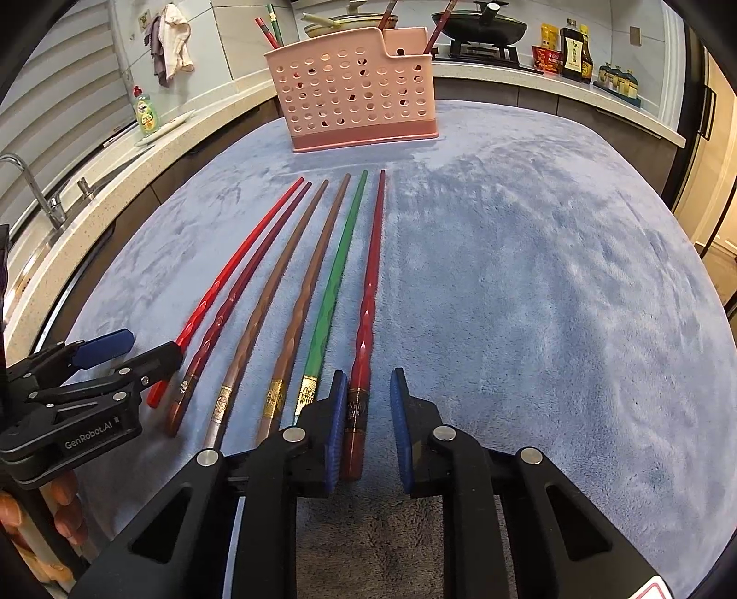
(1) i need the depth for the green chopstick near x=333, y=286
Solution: It's about 16.4 centimetres away.
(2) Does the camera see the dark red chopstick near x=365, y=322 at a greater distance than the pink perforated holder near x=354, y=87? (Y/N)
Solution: N
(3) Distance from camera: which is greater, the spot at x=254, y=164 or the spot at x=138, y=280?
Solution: I'd go with the spot at x=254, y=164.
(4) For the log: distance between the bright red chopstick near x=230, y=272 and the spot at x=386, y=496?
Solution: 17.6 centimetres or so.
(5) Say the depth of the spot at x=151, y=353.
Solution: Looks like 12.4 centimetres.
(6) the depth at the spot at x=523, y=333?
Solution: It's roughly 12.7 centimetres from the lens.
